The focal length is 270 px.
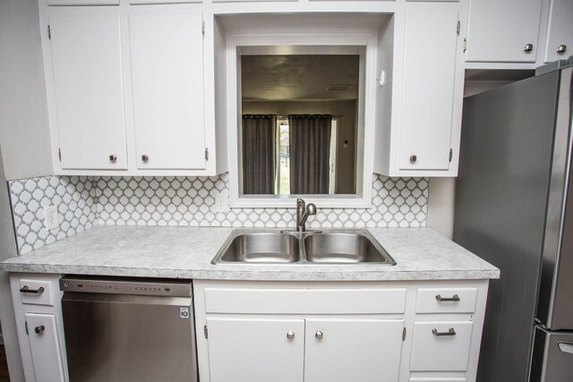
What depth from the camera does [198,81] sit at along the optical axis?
135 centimetres

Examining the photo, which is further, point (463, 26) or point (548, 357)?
point (463, 26)

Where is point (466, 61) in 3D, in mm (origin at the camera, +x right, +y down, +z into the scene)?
(882, -635, 1321)

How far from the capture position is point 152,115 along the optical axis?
1384 mm

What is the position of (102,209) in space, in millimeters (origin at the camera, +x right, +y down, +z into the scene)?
(-1199, 123, 1762)

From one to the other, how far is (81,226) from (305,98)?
4.63 metres

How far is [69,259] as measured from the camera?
121 centimetres

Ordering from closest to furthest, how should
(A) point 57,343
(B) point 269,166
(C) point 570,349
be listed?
(C) point 570,349
(A) point 57,343
(B) point 269,166

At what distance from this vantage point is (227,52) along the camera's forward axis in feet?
5.35

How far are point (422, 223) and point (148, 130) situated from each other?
1.70m

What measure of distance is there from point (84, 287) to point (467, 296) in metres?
1.65

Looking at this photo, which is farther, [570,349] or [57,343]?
[57,343]

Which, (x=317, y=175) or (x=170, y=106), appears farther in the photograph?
(x=317, y=175)

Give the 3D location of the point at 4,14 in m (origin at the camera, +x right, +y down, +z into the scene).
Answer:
(-1.27, -0.79, 1.22)

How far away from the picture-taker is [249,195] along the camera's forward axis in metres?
1.82

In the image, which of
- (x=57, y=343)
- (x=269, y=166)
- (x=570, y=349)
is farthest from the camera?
(x=269, y=166)

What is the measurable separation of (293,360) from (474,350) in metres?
0.80

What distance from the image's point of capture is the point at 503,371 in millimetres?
1188

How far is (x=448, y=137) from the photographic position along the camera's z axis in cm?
137

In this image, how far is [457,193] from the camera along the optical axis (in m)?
1.64

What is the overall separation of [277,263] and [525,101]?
1.22 m

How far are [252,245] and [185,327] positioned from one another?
0.59 meters

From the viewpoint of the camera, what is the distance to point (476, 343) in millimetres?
1192
